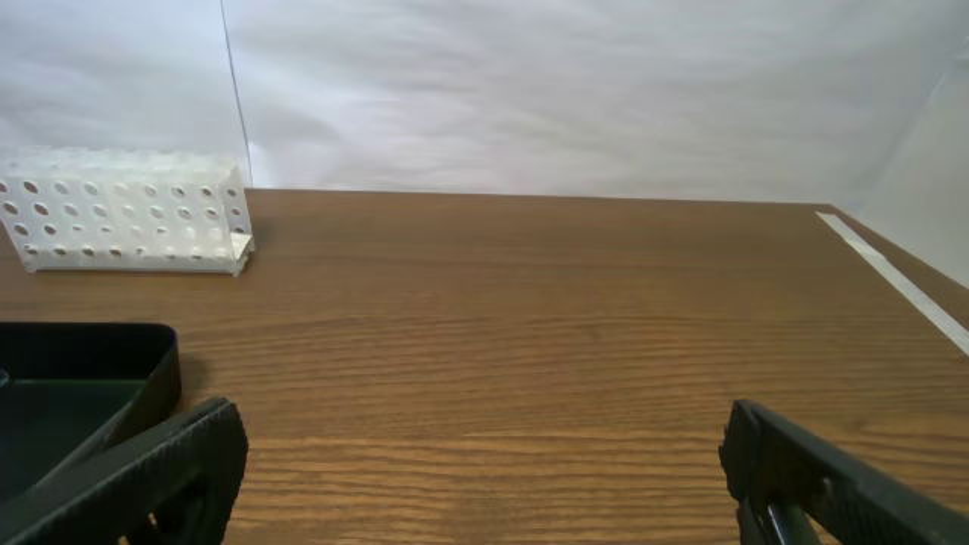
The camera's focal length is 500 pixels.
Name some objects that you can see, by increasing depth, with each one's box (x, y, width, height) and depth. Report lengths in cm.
- black plastic tray: [0, 322, 180, 181]; 30.9 cm
- white perforated rack: [0, 147, 254, 129]; 39.8 cm

